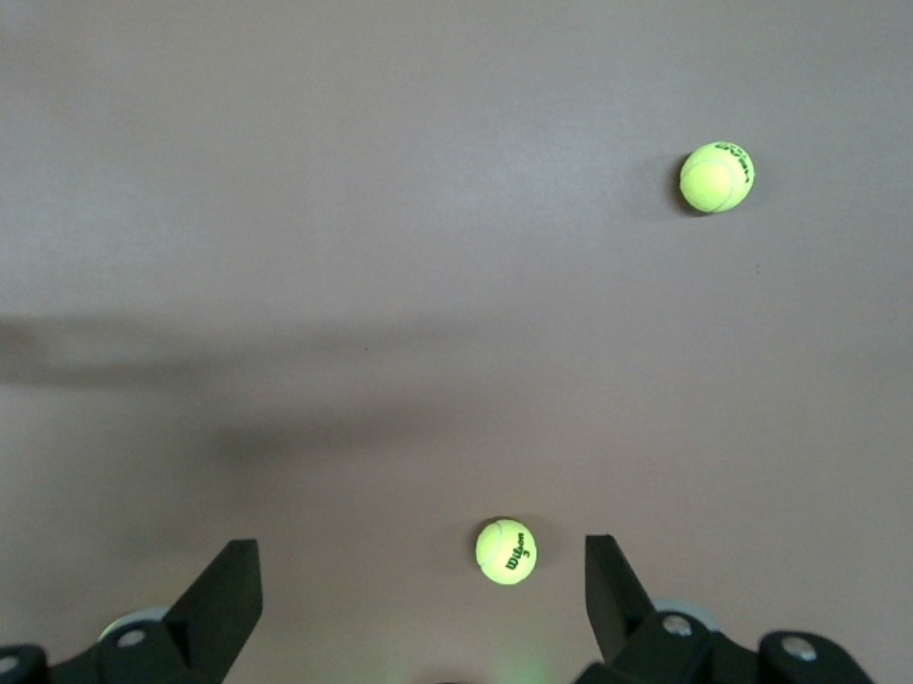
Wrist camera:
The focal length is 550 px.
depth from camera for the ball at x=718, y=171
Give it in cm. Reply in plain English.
About 51.7 centimeters.
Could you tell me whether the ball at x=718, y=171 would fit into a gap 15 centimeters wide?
Yep
